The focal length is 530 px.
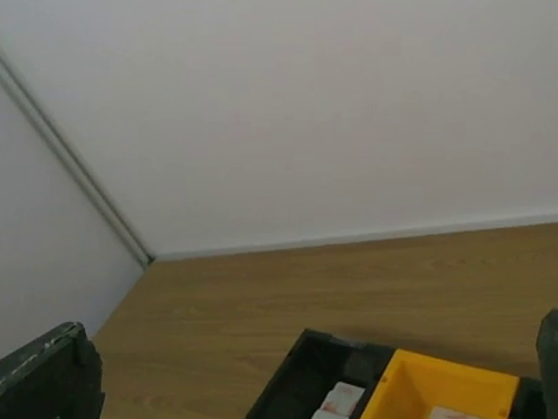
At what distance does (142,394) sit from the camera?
77.4 centimetres

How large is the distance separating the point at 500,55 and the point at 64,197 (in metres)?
0.79

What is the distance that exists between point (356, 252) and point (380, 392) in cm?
32.2

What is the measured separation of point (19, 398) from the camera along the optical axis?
0.08 m

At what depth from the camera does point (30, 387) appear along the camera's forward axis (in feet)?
0.27

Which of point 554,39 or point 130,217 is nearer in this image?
point 554,39

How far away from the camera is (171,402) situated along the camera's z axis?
73.2 centimetres

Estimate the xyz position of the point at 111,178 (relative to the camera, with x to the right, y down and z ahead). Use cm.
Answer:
(-31.4, -6.0, 101.4)

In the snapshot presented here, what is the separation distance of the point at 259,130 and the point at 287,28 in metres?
0.17

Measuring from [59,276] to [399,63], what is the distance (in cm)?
70.7

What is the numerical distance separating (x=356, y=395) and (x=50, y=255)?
2.076 ft

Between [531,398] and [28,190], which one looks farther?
[28,190]

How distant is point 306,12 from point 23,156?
0.59 metres

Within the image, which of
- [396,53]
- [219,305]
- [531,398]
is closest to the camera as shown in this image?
[531,398]

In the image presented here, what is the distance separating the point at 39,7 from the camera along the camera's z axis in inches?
31.74

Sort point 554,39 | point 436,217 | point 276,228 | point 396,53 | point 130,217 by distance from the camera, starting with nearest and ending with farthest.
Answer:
point 554,39 < point 396,53 < point 436,217 < point 276,228 < point 130,217

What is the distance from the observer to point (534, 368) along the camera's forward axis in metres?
0.52

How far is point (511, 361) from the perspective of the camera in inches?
20.91

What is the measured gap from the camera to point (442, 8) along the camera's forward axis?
1.844 feet

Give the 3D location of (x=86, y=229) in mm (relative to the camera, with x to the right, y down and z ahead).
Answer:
(-362, 37, 1032)

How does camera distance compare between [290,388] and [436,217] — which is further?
[436,217]

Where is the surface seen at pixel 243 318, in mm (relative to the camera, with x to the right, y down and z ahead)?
(-51, 159, 797)

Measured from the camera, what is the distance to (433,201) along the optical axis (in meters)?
0.74
